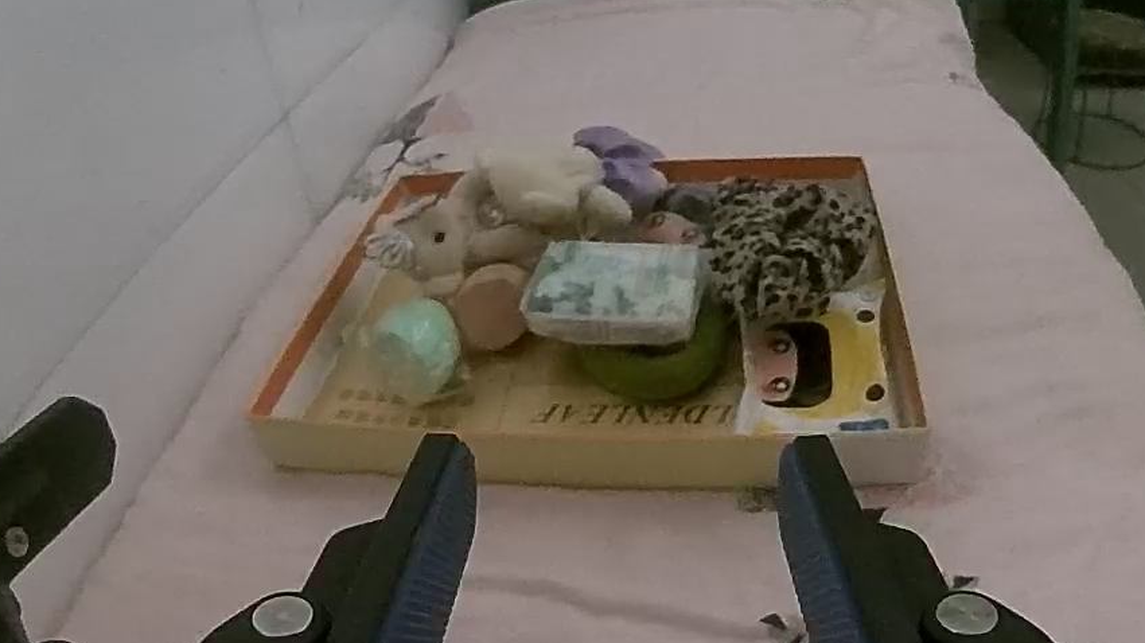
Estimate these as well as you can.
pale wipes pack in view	YES
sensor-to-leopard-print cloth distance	15.8 inches
